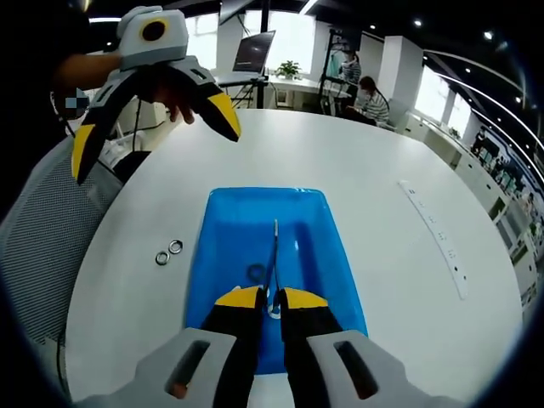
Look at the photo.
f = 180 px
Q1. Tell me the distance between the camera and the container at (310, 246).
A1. The depth of the container at (310, 246) is 198 mm.

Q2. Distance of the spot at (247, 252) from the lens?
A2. Along the camera's viewing axis, the spot at (247, 252) is 190 mm out.

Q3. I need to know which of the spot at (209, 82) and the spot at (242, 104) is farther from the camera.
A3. Given the spot at (209, 82) and the spot at (242, 104), the farther one from the lens is the spot at (242, 104).

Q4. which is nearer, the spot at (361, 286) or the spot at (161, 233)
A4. Of the spot at (361, 286) and the spot at (161, 233), the one in front from the camera's view is the spot at (361, 286).

